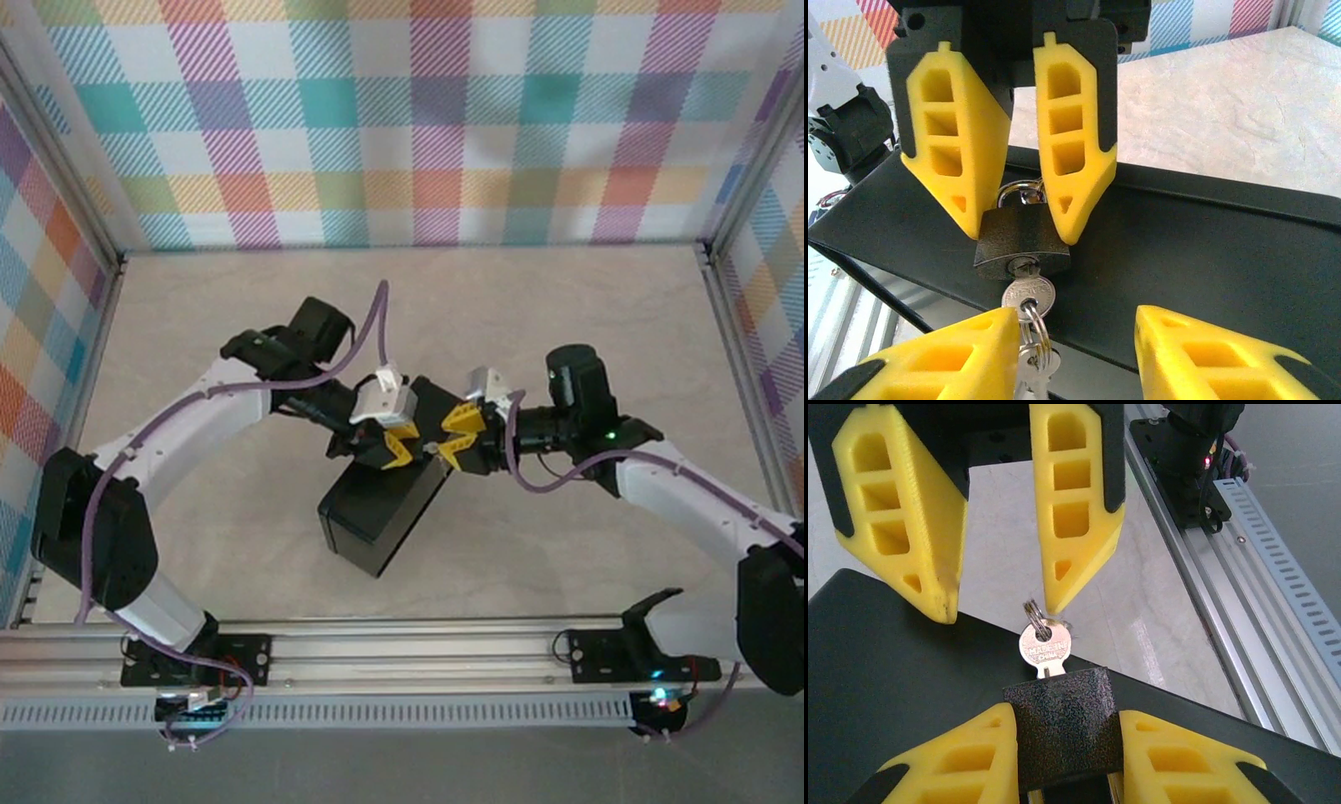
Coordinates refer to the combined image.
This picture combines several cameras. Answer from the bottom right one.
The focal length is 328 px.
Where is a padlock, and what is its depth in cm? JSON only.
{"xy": [1066, 725], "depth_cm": 8.4}
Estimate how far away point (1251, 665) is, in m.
0.307
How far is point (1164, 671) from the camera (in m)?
0.298
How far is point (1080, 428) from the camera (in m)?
0.090
